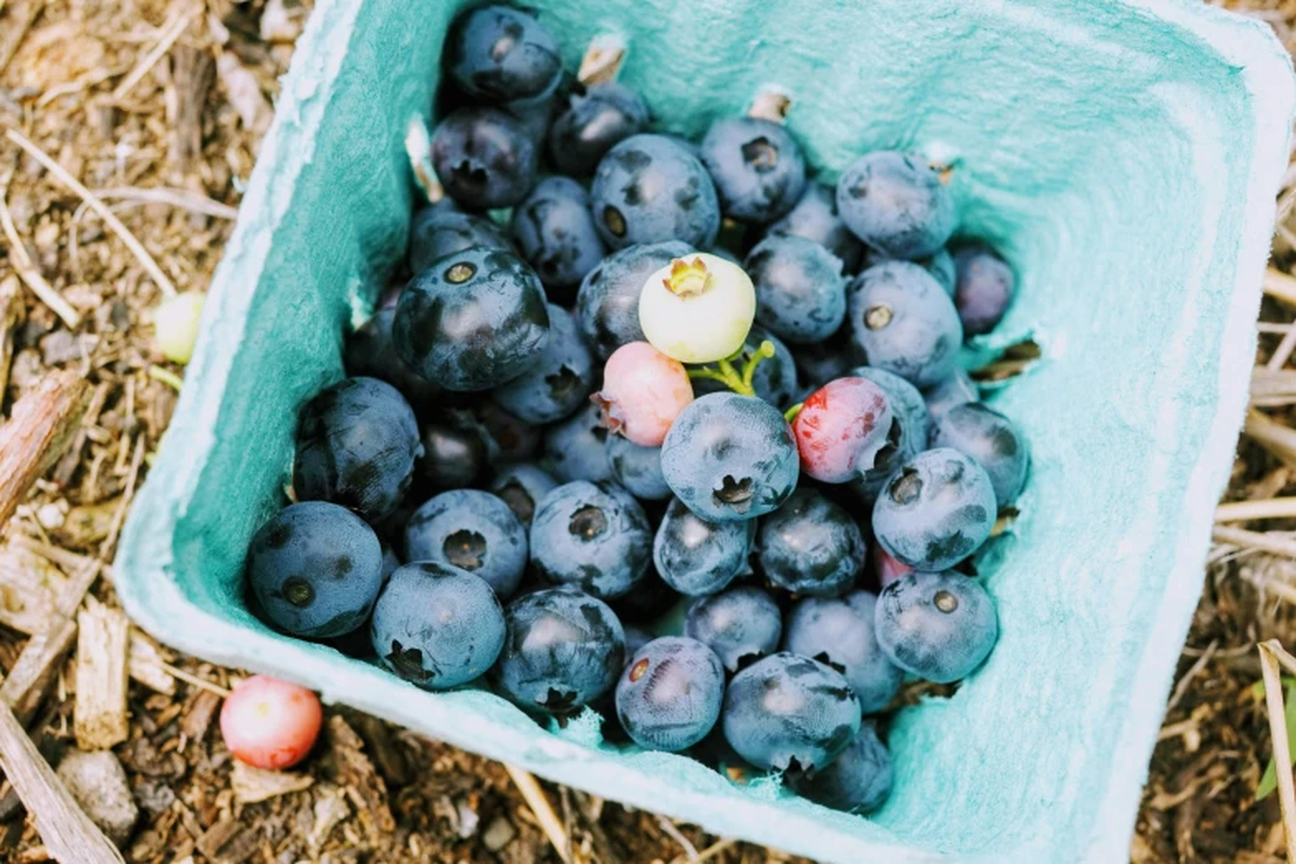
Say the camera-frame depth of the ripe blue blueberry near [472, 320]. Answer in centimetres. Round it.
Roughly 17cm
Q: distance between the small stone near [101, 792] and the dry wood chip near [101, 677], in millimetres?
Roughly 14mm
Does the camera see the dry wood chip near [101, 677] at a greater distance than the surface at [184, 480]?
Yes
